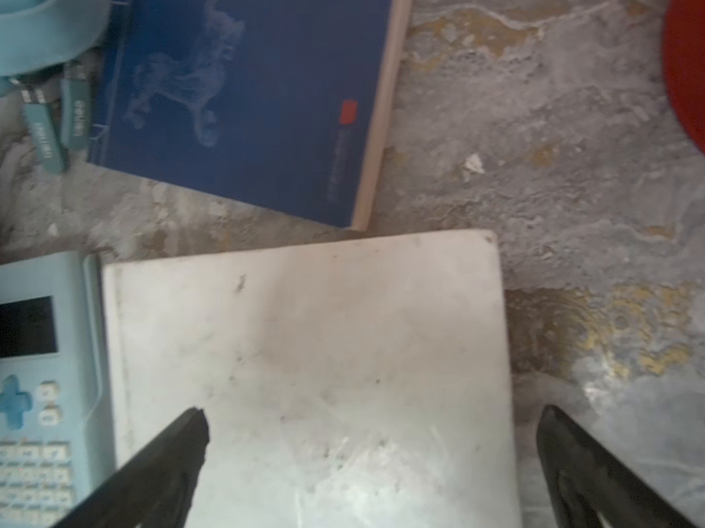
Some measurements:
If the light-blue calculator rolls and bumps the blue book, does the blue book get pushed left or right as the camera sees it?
right
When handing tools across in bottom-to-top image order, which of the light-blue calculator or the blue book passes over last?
the blue book
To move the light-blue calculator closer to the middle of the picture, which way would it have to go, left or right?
right
